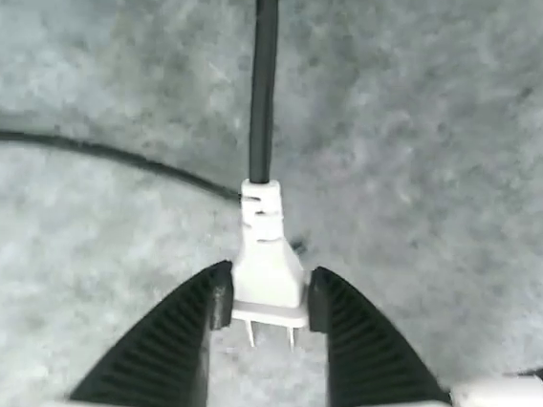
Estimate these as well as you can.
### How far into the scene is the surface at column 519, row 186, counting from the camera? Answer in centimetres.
approx. 14.8 centimeters

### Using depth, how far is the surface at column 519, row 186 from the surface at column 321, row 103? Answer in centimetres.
approx. 7.9 centimeters

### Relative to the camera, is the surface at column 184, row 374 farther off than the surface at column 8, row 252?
nope

